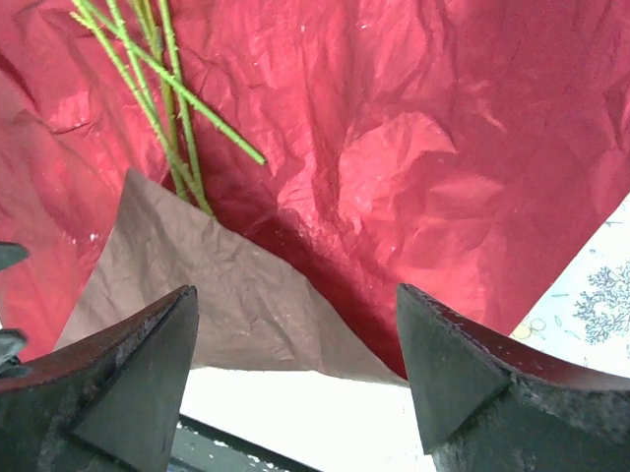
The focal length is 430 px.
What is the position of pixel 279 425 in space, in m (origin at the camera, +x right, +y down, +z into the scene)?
(-0.031, 0.164, 0.365)

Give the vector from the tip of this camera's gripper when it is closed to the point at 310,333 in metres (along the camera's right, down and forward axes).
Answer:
(0.003, 0.046, 0.140)

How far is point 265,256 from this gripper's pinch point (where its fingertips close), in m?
0.126

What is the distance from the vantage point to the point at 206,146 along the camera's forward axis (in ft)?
1.031

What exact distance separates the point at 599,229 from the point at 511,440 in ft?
0.730

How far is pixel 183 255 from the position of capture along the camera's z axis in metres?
0.304

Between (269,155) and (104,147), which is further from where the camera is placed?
(104,147)

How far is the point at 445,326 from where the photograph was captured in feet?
0.336

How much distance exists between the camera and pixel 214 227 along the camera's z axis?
0.292 m

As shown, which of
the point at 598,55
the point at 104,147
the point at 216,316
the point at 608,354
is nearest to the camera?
the point at 598,55

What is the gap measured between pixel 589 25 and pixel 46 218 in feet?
1.446

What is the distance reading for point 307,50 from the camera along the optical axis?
10.76 inches

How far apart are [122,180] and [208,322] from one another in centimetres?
14.2

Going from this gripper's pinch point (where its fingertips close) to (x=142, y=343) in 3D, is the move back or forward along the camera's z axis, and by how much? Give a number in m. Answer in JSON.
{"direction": "back", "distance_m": 0.054}

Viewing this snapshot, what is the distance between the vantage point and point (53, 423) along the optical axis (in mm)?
61

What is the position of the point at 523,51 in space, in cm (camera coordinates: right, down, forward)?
(11.0, -9.8, 22.9)

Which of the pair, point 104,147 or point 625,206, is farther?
point 104,147

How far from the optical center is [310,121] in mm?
284

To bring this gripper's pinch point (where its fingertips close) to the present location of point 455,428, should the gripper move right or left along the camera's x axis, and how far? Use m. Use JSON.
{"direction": "right", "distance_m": 0.038}

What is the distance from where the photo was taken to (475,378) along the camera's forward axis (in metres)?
0.083

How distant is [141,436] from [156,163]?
0.271 meters

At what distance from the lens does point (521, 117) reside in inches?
9.38

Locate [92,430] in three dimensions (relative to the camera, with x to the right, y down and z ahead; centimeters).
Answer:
(-3.9, 3.4, 7.2)

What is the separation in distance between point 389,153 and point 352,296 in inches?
3.99

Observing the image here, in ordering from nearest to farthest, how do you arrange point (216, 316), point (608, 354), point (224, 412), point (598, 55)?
1. point (598, 55)
2. point (608, 354)
3. point (216, 316)
4. point (224, 412)

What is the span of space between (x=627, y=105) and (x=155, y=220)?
11.47 inches

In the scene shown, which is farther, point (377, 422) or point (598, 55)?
point (377, 422)
